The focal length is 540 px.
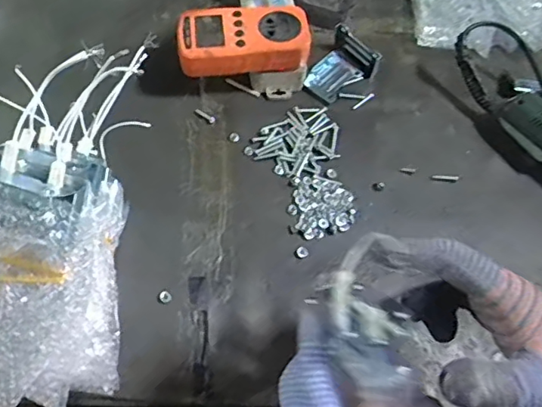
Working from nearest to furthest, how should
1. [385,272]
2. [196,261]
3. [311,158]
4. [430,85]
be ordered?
[385,272] → [196,261] → [311,158] → [430,85]

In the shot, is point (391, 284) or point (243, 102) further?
point (243, 102)

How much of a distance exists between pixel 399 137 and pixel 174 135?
0.729ft

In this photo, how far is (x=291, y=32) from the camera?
526 mm

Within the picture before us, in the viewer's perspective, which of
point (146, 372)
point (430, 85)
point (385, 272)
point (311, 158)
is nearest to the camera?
point (385, 272)

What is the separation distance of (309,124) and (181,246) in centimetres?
18.2

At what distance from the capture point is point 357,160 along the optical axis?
0.540 metres

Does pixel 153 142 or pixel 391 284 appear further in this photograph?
pixel 153 142

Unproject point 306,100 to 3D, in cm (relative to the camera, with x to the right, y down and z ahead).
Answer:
(3.6, -10.7, 56.4)

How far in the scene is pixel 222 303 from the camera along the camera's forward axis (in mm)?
465

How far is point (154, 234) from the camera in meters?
0.486

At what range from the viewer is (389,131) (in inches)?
22.06

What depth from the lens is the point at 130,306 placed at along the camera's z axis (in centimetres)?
45.2

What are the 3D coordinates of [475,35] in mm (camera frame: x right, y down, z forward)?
(221, -185, 616)

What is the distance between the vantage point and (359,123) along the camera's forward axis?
56.1 centimetres

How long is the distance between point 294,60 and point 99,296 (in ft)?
0.974

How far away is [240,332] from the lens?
18.13 inches

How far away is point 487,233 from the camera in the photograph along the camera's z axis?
0.531m

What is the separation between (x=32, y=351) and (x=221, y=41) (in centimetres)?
33.0

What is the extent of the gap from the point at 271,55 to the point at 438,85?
19.4 cm

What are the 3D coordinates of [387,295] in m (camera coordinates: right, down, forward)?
(0.069, 0.054, 0.355)

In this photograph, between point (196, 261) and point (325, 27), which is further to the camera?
point (325, 27)

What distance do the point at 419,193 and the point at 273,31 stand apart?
206 mm
